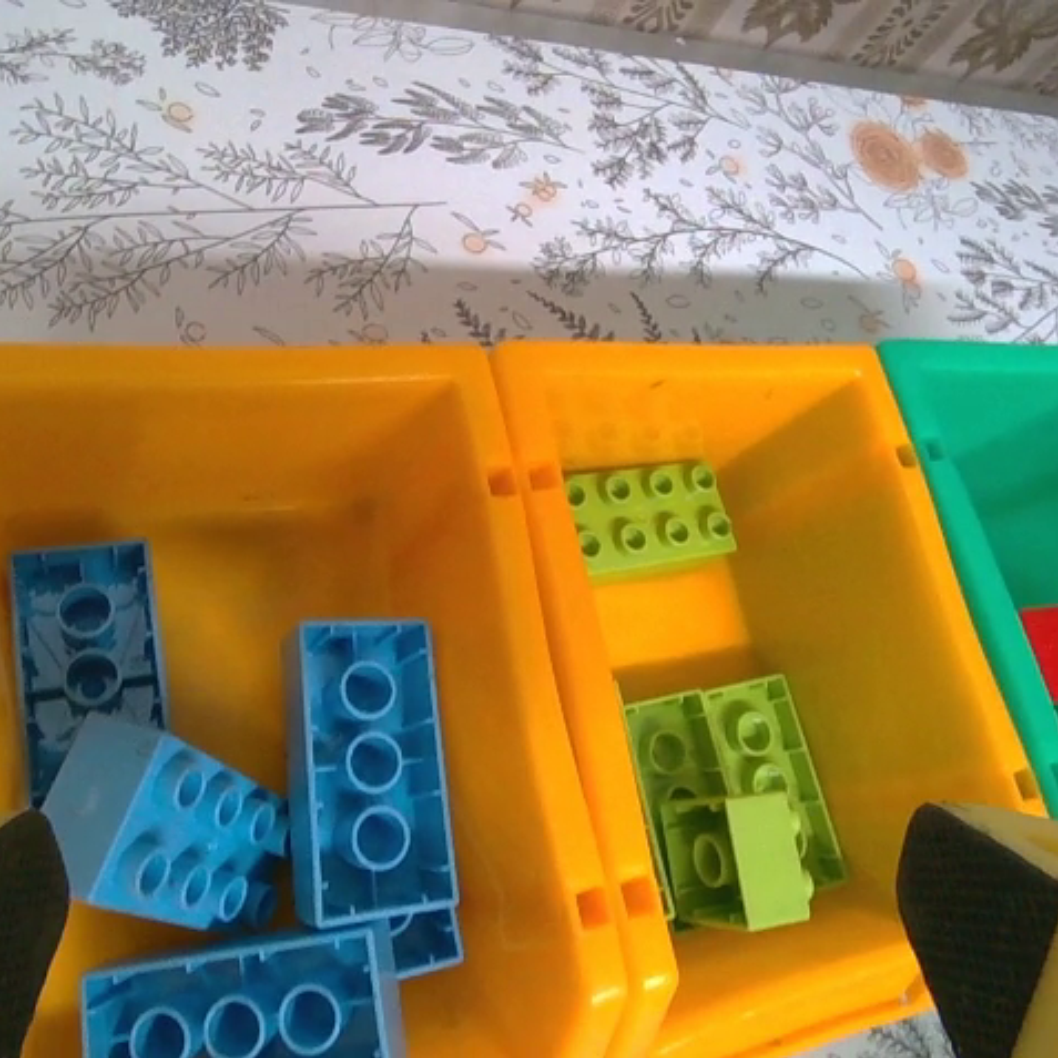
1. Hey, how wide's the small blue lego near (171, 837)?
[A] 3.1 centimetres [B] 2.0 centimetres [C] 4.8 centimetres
A
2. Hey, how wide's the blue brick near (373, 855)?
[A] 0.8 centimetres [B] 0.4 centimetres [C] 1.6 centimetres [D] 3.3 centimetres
D
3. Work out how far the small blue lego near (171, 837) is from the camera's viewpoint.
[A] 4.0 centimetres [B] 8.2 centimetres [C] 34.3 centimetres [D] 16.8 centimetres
D
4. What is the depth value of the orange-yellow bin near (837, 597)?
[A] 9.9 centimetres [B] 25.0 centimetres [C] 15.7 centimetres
B
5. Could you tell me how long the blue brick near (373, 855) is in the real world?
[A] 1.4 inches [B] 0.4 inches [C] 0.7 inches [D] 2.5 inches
D
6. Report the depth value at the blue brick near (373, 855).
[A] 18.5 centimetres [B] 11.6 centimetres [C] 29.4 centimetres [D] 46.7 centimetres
A
